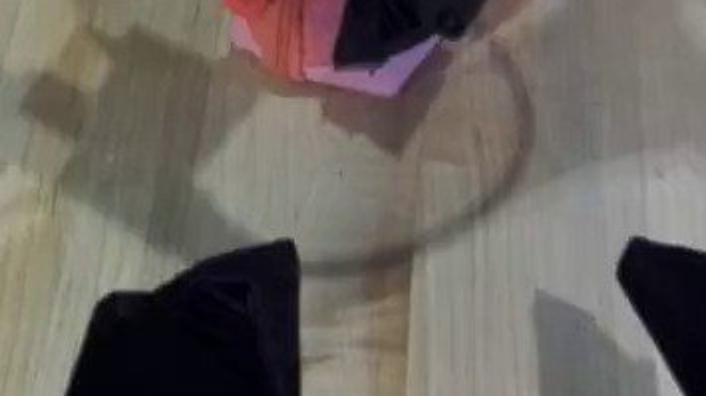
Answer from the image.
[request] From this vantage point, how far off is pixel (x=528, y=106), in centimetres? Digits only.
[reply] 31.2
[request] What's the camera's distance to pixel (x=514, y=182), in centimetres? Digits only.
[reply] 29.9
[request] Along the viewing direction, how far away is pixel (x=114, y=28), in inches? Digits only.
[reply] 12.3
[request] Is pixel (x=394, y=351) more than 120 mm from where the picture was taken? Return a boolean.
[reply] true
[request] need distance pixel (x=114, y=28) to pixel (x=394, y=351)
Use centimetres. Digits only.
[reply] 18.4
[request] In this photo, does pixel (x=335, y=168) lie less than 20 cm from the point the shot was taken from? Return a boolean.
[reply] false
